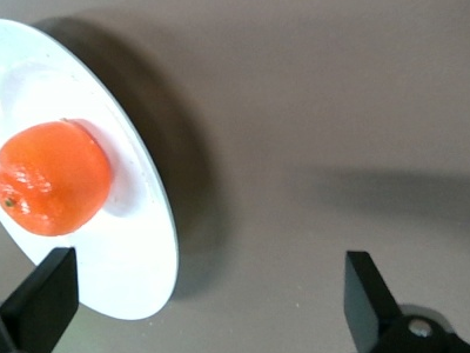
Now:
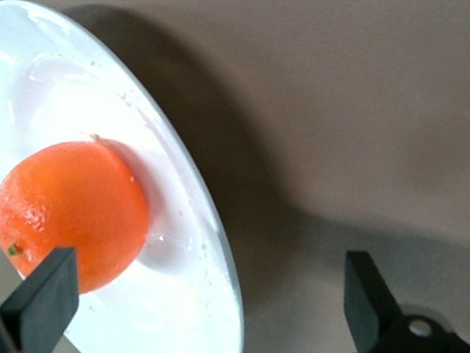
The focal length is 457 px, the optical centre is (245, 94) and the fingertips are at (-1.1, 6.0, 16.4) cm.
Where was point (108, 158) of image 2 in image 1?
[76, 132]
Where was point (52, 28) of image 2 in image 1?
[25, 37]
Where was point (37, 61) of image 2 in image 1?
[16, 63]
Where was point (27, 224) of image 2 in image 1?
[18, 183]
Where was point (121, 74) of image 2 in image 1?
[79, 67]
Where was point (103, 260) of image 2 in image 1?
[78, 206]
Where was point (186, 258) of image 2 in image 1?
[139, 205]
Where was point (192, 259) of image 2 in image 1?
[143, 206]
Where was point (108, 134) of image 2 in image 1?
[74, 115]
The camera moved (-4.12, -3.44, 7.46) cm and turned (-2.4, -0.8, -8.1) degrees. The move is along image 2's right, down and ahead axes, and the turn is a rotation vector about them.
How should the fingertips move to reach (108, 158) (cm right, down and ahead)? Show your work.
Match in image 1: (76, 132)
Lens distortion: small
Without the rotation = (76, 132) rotated by (2.4, 0.8, 8.1) degrees = (81, 89)
Disparity in y = 89 - 158 = -69 px
Pixels from centre = 89 - 94 = -5 px
Depth = (focal length * move down - pixels from centre * move ahead) / disparity = (457 * (-3.44) - (-5) * 7.46) / (-69) = (-1572.08 - (-37.3)) / (-69) = -1534.78 / (-69) = 22.2 cm
Right of the camera = (x - centre x) * depth / focal length = (108 - 245) * 22.2 / 457 = -6.7 cm
Down from the camera = (y - centre y) * depth / focal length = (158 - 94) * 22.2 / 457 = 3.1 cm
From the fingertips = (right, down, depth) - fingertips = (-6.7, 3.1, 22.2) - (-1.1, 6.0, 16.4) = (-5.6, -2.9, 5.8) cm
Between the fingers? no
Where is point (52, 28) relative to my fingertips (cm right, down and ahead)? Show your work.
Match in image 1: (25, 37)
Lens distortion: small
Without the rotation = (25, 37) rotated by (2.4, 0.8, 8.1) degrees = (43, -12)
Disparity in y = -12 - 28 = -40 px
Pixels from centre = -12 - 94 = -106 px
Depth = (focal length * move down - pixels from centre * move ahead) / disparity = (457 * (-3.44) - (-106) * 7.46) / (-40) = (-1572.08 - (-790.76)) / (-40) = -781.32 / (-40) = 19.5 cm
Right of the camera = (x - centre x) * depth / focal length = (52 - 245) * 19.5 / 457 = -8.2 cm
Down from the camera = (y - centre y) * depth / focal length = (28 - 94) * 19.5 / 457 = -2.8 cm
From the fingertips = (right, down, depth) - fingertips = (-8.2, -2.8, 19.5) - (-1.1, 6.0, 16.4) = (-7.1, -8.8, 3.1) cm
Between the fingers? no
